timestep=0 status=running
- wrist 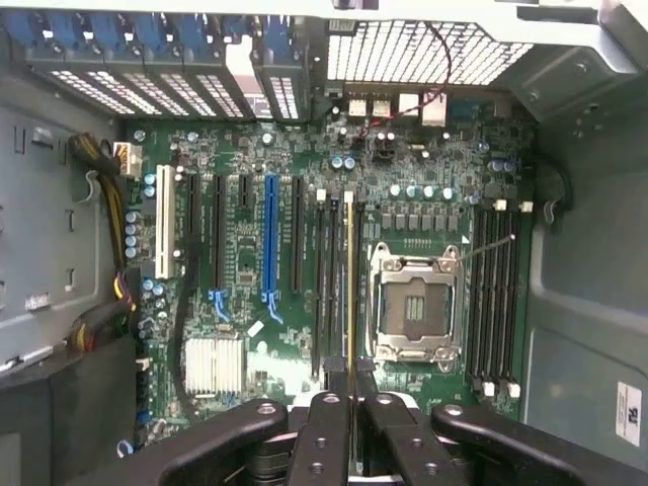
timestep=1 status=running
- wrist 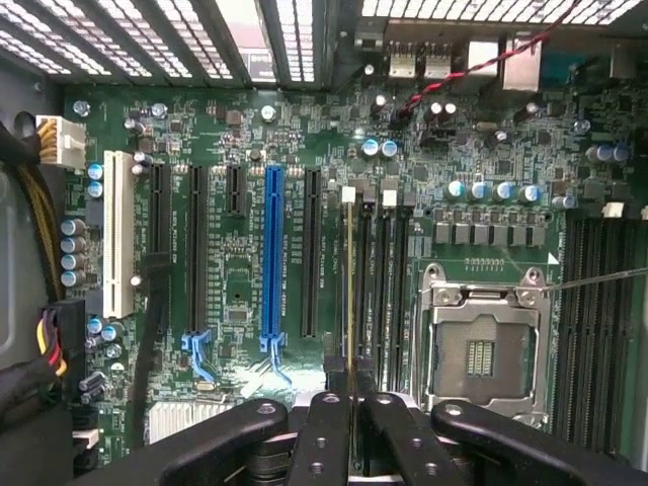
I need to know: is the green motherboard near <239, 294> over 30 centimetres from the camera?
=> No
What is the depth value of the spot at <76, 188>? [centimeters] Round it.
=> It's about 22 centimetres away.
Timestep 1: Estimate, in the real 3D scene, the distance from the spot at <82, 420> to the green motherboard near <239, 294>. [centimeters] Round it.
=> approx 11 centimetres
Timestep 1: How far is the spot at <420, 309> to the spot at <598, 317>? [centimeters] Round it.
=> Around 10 centimetres, point to point.
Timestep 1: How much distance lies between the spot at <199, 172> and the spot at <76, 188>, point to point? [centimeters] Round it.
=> Around 7 centimetres, point to point.
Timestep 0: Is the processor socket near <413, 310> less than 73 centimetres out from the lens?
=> Yes
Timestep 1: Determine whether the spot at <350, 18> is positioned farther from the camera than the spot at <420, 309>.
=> No
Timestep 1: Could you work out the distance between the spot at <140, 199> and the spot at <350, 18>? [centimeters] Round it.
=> 14 centimetres or so.
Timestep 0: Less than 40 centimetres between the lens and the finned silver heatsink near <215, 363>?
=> Yes
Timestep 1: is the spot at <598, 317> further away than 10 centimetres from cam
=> Yes
